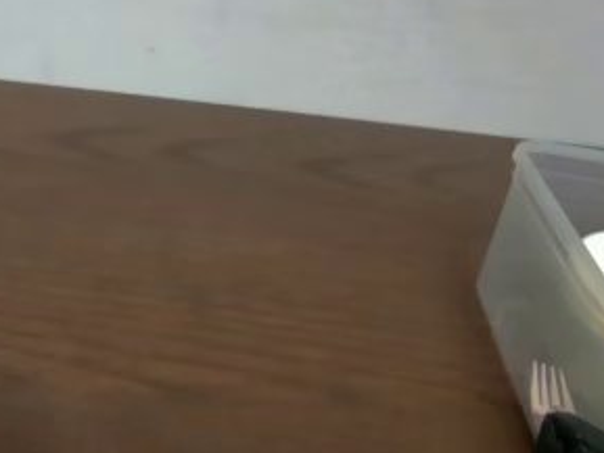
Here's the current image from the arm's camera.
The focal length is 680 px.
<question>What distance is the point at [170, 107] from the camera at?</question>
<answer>23.1 in</answer>
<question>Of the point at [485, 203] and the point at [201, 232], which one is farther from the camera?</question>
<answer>The point at [485, 203]</answer>
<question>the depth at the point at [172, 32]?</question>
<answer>22.1 in</answer>
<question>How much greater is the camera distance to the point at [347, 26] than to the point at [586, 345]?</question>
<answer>10.9 in</answer>
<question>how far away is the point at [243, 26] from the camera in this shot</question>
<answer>22.5 in</answer>
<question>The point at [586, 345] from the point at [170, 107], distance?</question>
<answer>15.6 in</answer>
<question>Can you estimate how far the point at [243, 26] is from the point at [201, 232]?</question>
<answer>8.6 in</answer>
